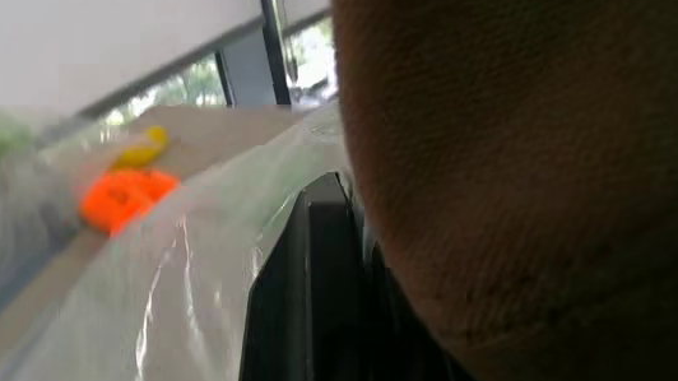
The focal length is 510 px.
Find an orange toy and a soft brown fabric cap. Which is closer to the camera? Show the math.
Orange toy: pixel (122, 194), depth ≈ 44.8 cm
Soft brown fabric cap: pixel (523, 18), depth ≈ 5.7 cm
Depths: 5.7 < 44.8
Answer: soft brown fabric cap
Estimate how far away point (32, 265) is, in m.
0.400
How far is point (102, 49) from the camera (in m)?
0.742
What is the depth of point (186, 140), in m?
0.623
